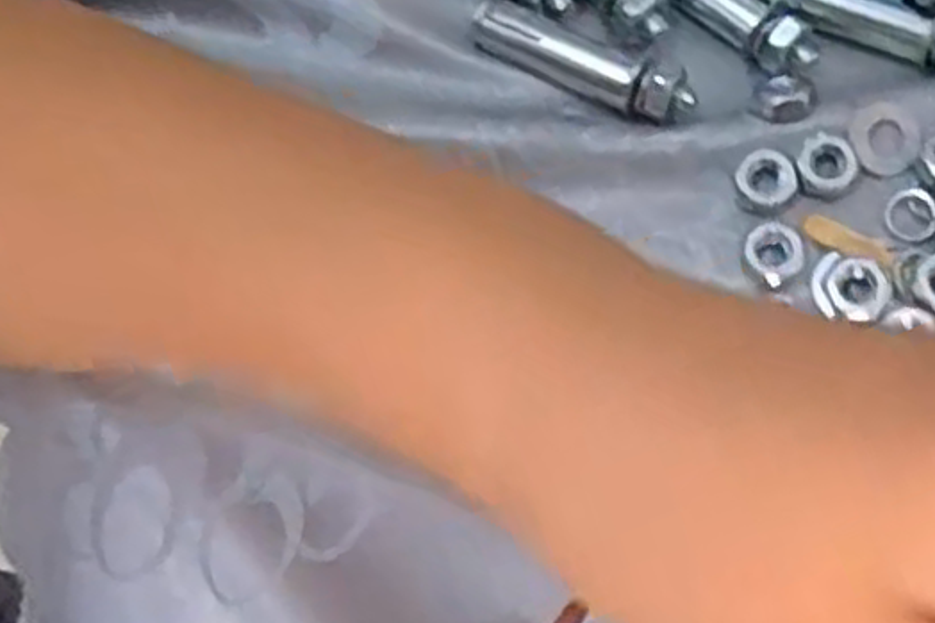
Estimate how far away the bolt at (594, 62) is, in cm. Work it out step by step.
Opposite edges: (471, 19), (689, 112)
Actual span ≈ 5.4 cm
Span in the image = √((689 − 471)² + (112 − 19)²) = 237 px
Focal length ≈ 1240 px
Distance = focal length × actual span / span in the image = 1240 × 5.4 / 237 = 28.3 cm
